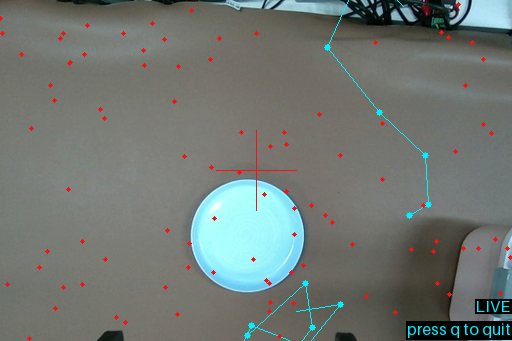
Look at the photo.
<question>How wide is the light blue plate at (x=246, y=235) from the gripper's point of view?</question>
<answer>approx. 187 mm</answer>
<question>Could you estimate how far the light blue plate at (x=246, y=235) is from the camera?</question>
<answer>approx. 601 mm</answer>
